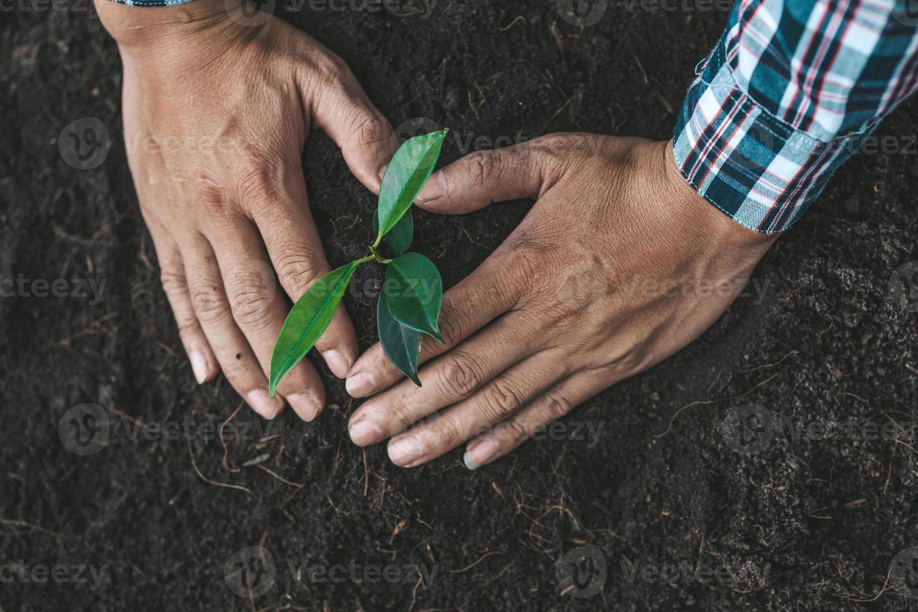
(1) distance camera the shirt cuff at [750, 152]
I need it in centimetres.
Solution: 43.5
